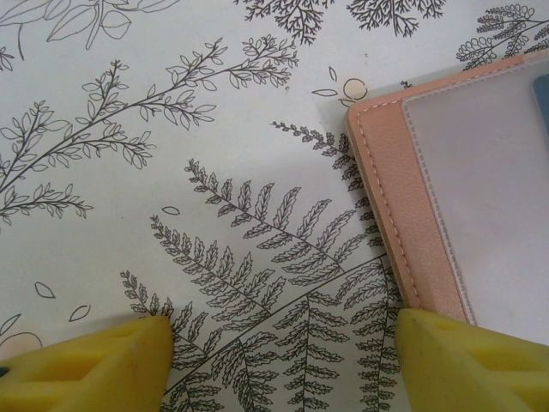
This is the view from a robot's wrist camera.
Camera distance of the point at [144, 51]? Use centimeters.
10.5 centimeters
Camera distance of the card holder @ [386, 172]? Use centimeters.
9.6 centimeters
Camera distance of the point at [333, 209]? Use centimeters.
10.1 centimeters
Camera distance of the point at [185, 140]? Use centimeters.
10.2 centimeters
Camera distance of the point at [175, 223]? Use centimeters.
9.9 centimeters
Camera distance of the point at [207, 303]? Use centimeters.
9.7 centimeters
